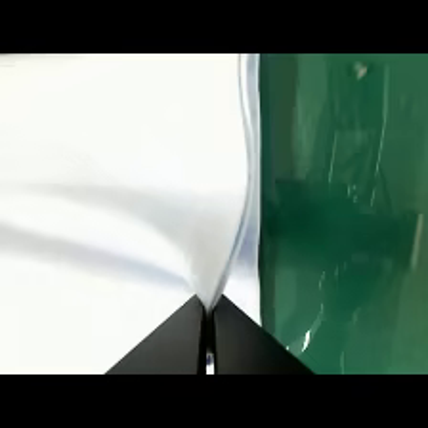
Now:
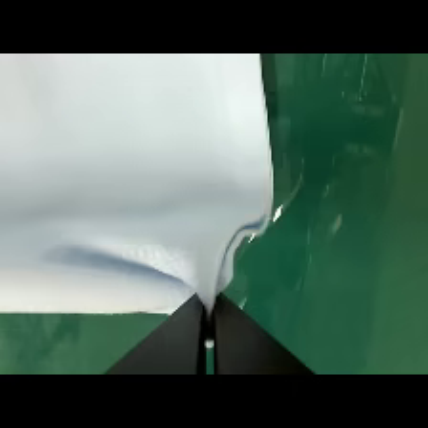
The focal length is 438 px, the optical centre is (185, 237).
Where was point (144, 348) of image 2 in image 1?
on the gripper
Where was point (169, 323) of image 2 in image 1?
on the gripper
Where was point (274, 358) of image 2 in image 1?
on the gripper
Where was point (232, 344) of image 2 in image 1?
on the gripper
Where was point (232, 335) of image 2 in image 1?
on the gripper
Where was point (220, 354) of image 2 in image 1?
on the gripper
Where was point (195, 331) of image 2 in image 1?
on the gripper
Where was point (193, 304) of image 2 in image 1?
on the gripper
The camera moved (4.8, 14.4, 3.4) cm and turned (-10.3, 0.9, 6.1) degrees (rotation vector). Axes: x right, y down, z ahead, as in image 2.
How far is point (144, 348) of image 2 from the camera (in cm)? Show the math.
In image 1: it moves with the camera, so can't triangulate
Estimated depth ~ 11.7 cm
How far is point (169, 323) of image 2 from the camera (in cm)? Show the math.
In image 1: it moves with the camera, so can't triangulate
Estimated depth ~ 13.5 cm
